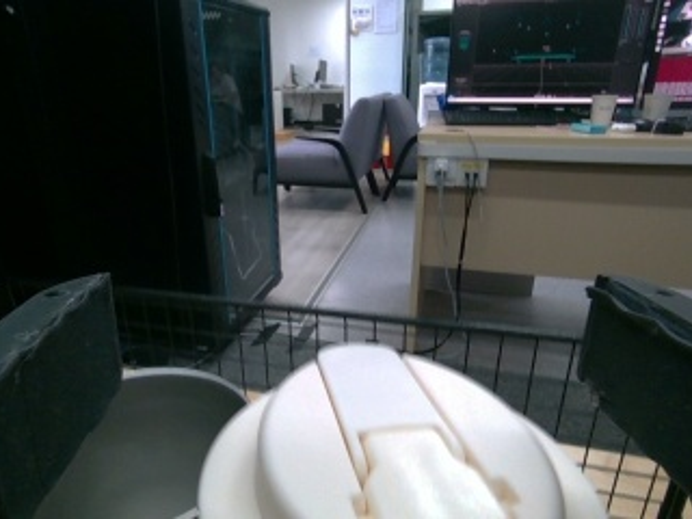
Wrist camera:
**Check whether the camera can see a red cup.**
No

**Tell me how far it is between the grey armchair at [338, 152] and the point at [398, 163]. Answer in metres.**
0.55 m

**Estimate the distance that separates the point at [305, 117] and the dark cabinet at [230, 152]. Answer in metres.**
3.15 m

**Estimate depth: the point at [574, 297]. Answer in metres.**
2.02 m

**is the point at [411, 76] more distant from the lens than the point at [379, 293]**
Yes

